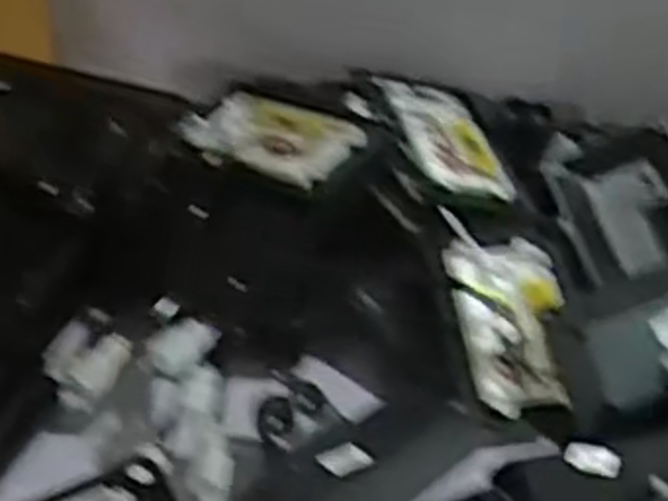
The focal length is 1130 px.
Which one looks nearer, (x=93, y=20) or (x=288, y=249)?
(x=288, y=249)

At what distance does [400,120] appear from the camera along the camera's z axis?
0.786 metres

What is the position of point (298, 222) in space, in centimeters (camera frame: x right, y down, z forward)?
(-2.2, -1.8, 71.9)

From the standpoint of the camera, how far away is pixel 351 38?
3.607 ft

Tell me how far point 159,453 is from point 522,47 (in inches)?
24.91

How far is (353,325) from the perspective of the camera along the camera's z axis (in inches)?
26.62

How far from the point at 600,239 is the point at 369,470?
250 millimetres

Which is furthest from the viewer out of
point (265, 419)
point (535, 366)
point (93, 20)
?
point (93, 20)

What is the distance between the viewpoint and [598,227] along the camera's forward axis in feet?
2.414

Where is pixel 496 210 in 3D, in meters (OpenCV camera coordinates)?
(0.106, -0.026, 0.731)

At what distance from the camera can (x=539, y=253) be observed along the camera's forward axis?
70.4 centimetres

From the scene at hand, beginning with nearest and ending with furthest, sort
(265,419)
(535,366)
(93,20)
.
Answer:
(265,419)
(535,366)
(93,20)

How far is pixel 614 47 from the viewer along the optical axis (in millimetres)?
1034

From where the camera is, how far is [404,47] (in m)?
1.097

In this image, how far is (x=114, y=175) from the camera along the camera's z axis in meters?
0.674

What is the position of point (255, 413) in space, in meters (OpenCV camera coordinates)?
(-0.041, 0.086, 0.598)

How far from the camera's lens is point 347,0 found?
3.576 feet

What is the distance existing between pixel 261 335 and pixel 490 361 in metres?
0.135

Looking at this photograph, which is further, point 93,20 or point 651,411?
point 93,20

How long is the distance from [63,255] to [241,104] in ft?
0.665

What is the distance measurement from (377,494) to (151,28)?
525 millimetres

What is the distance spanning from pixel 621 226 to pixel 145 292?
309 mm

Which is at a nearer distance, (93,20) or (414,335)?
(414,335)
